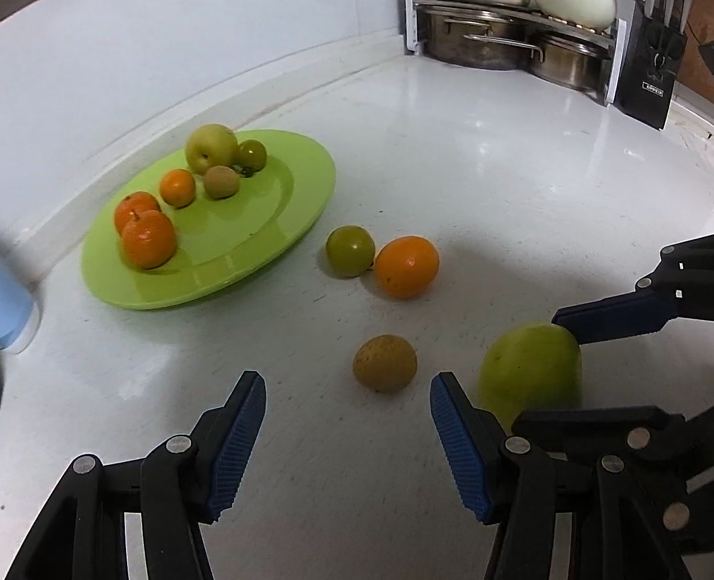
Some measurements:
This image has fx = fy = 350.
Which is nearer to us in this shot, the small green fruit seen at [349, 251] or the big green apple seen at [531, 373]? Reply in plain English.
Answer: The big green apple is closer.
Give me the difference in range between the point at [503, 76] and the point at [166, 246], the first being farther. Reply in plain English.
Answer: It's 0.271 m deeper.
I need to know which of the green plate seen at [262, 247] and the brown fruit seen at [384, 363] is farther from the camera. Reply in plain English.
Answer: That's the green plate.
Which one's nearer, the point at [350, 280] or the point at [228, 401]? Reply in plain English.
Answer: The point at [228, 401] is nearer.
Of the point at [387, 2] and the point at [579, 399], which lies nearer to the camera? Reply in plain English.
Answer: The closer one is the point at [579, 399].
